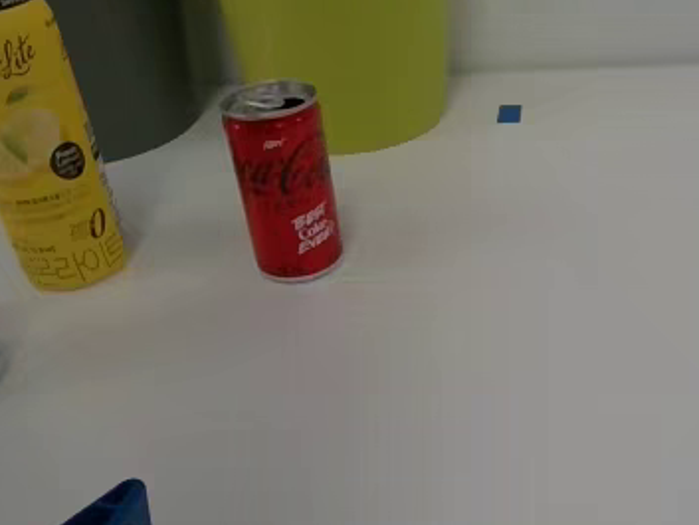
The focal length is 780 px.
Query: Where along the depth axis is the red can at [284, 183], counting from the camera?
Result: 414mm
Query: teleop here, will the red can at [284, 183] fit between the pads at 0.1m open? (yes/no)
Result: yes
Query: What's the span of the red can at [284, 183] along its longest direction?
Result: 112mm
